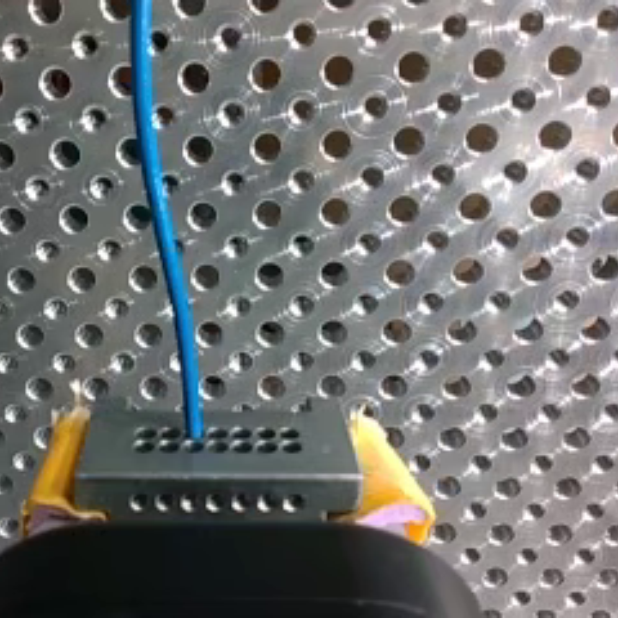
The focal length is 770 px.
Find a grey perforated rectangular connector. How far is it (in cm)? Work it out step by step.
Location: (269, 469)
Edge pixels: (81, 463), (356, 463)
Size in the image = 356 − 81 = 275 px
True size ≈ 3.9 cm
Depth = focal length × true size / size in the image = 770 × 3.9 / 275 = 10.9 cm
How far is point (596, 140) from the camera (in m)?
0.22
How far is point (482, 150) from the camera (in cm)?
22.4
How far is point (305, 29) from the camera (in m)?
0.22
